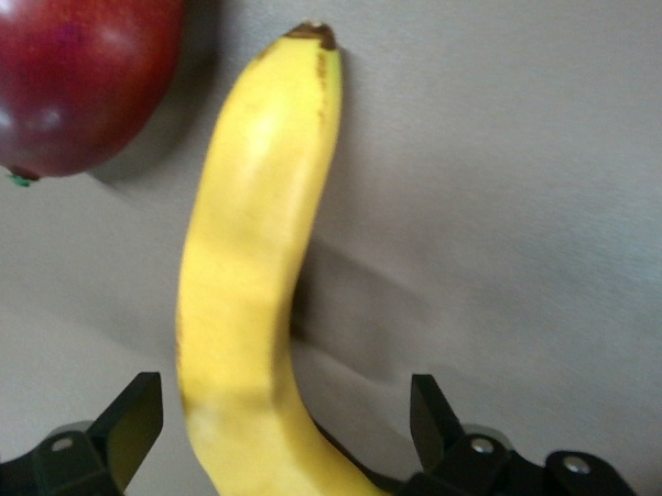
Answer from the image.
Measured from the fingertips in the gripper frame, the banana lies 0.7 centimeters to the left, 0.4 centimeters down and 2.6 centimeters back.
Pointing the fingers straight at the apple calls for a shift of 4.9 centimeters to the left and 11.3 centimeters up.
